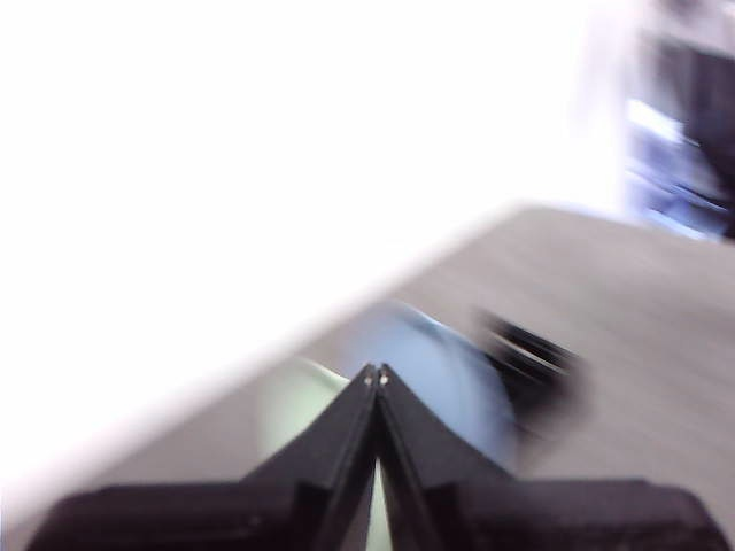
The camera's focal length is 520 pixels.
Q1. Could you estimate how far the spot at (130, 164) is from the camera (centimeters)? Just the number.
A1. 64.2

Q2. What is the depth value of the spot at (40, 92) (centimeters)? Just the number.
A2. 55.1

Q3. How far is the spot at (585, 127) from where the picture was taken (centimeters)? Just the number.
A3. 132.0

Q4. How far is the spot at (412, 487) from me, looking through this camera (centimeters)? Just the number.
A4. 8.0

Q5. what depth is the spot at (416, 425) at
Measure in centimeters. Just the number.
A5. 9.6

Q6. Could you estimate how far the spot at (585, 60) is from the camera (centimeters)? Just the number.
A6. 122.9

